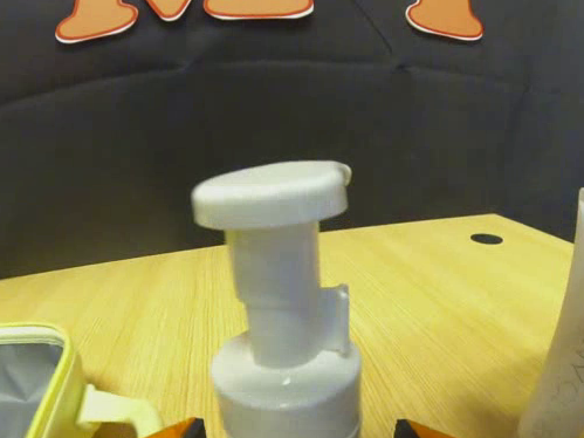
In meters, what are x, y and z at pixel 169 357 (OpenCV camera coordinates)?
(-0.112, 0.138, 0.301)

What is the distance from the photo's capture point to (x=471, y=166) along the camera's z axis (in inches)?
24.11

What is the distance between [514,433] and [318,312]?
190 millimetres

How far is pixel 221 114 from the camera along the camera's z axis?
47.6 centimetres

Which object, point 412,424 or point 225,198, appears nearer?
point 225,198

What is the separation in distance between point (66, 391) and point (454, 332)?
307 mm

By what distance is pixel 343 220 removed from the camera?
2.062 feet

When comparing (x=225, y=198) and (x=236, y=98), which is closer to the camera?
(x=225, y=198)

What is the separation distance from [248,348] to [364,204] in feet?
1.77

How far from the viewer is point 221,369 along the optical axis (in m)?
0.10

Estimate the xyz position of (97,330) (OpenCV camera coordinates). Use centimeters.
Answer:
(-21.9, 13.3, 36.0)

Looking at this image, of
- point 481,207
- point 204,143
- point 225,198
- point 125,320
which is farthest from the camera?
point 481,207

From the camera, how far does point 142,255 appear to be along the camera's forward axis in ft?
1.84

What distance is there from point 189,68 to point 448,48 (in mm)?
414

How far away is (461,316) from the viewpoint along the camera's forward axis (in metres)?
0.32

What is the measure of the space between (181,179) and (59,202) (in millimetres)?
216

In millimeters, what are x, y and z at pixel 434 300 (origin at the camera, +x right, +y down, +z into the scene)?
(149, 92, 360)

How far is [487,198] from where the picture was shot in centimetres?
65.1

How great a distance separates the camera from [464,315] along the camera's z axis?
1.057ft

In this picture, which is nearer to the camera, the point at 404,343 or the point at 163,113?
the point at 404,343

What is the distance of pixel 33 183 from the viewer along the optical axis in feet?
1.64

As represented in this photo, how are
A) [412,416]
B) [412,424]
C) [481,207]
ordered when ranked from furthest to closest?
[481,207]
[412,416]
[412,424]

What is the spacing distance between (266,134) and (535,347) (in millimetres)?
426
